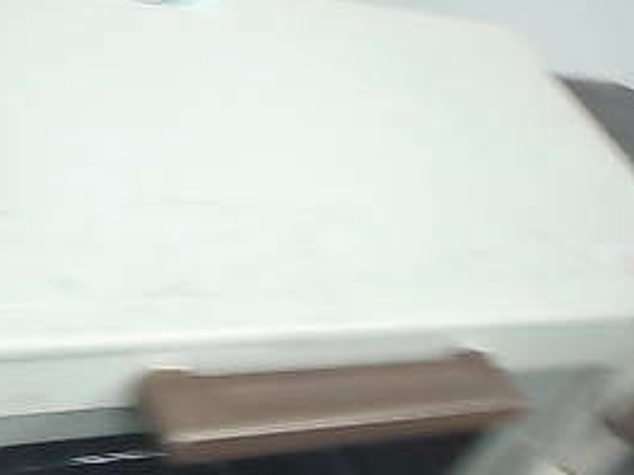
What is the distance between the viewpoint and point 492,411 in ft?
1.181

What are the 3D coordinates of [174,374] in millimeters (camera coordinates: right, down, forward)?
(-40, 39, 307)

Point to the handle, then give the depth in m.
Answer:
(333, 403), 0.326 m

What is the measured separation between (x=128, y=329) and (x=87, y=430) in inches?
1.58

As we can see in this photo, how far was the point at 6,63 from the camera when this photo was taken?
0.362m

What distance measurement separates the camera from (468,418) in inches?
14.00

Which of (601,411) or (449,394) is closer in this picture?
(449,394)

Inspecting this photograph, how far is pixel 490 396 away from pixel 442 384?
0.059 feet

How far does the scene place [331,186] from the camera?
0.390 m

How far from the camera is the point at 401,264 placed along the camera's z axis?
372 mm

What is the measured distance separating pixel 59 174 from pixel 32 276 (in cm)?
4.7

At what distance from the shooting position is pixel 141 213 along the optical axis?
33.3cm

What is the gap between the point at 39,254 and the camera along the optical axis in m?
0.301

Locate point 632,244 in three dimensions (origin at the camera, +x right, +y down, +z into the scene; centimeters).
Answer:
(12.8, 0.3, 45.2)

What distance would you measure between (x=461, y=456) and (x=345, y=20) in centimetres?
20.0

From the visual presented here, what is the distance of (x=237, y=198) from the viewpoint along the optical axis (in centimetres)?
36.1

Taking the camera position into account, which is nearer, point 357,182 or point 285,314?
point 285,314

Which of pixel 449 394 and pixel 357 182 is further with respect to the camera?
pixel 357 182
